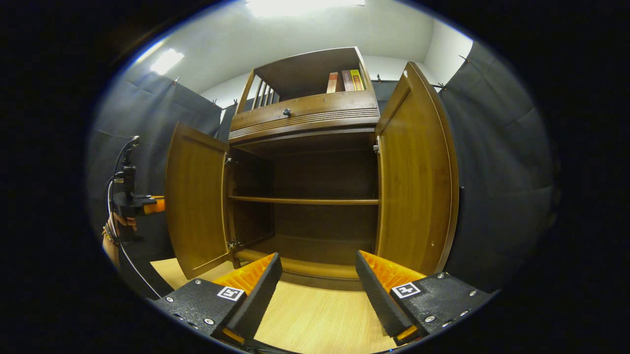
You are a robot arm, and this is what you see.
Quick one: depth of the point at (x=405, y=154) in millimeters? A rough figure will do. The camera is 222 millimetres from the point at (x=405, y=154).
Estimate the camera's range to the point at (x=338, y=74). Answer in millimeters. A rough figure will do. 580 millimetres from the camera.
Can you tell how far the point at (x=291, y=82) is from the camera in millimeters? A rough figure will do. 739 millimetres, roughly.
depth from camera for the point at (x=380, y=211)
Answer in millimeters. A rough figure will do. The point at (x=380, y=211) sits about 383 millimetres away.
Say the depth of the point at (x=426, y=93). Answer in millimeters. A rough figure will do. Somewhere near 113 millimetres.
